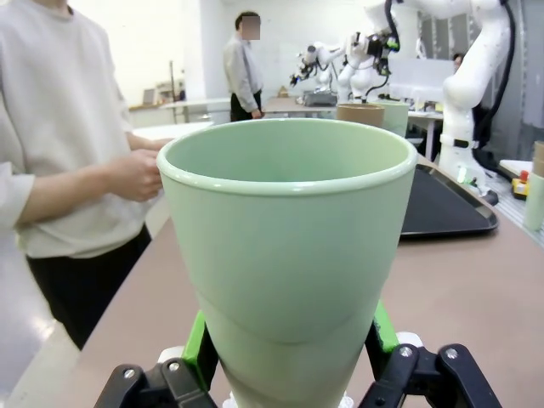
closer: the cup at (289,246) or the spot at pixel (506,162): cup at (289,246)
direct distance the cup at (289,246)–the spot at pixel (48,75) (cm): 55.2
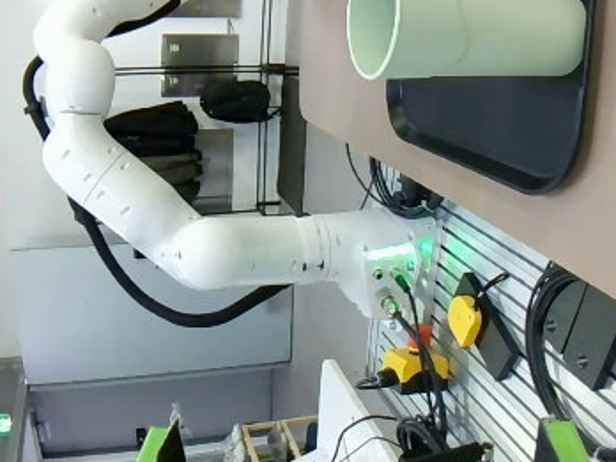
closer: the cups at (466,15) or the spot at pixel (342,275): cups at (466,15)
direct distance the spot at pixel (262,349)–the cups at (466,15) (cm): 437.9
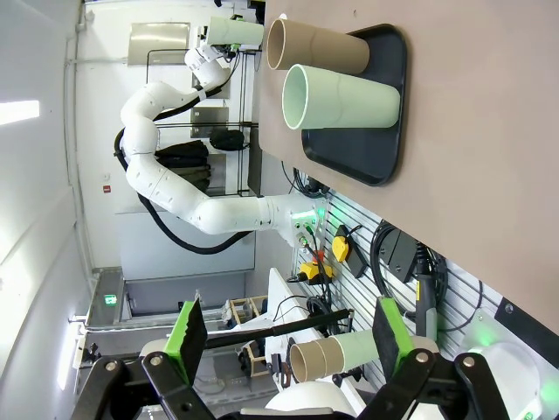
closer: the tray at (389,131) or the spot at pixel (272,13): tray at (389,131)
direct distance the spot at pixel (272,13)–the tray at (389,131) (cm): 71.0
